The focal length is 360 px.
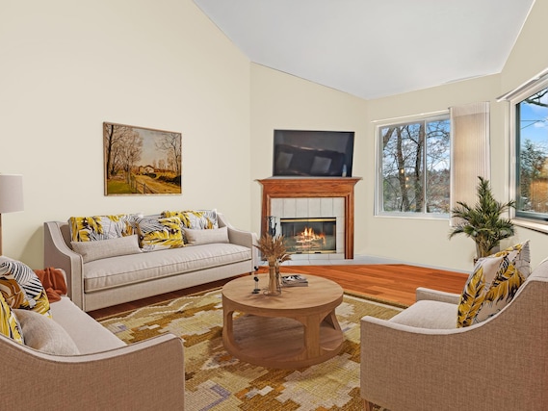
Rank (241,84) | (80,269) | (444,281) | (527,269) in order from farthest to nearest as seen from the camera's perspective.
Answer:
(241,84), (444,281), (80,269), (527,269)

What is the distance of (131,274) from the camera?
11.0ft

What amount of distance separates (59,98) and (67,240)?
57.3 inches

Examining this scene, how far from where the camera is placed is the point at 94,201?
13.1 feet

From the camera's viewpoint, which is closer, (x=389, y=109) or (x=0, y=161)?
(x=0, y=161)

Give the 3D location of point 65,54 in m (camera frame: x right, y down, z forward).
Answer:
(-2.16, -1.57, 3.70)

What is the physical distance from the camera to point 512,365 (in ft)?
4.34

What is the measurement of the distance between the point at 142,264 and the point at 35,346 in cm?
228

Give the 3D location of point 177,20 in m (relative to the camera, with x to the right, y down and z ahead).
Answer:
(-1.27, -2.43, 4.70)

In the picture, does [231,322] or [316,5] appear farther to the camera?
[316,5]

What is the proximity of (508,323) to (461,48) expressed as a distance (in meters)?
4.12

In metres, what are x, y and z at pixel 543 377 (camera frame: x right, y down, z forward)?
(0.96, 0.62, 1.29)

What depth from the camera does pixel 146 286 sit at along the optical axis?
3.48 m

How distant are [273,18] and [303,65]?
105 cm

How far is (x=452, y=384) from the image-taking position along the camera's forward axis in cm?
143

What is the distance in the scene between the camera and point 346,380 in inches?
83.8

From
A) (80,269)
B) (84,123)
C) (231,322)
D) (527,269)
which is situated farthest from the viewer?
(84,123)

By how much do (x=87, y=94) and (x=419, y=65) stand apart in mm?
4181

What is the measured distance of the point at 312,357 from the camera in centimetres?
230

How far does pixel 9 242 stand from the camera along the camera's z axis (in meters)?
3.39

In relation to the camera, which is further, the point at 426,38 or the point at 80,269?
the point at 426,38

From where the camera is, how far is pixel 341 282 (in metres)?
4.53

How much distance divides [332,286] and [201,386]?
1198mm
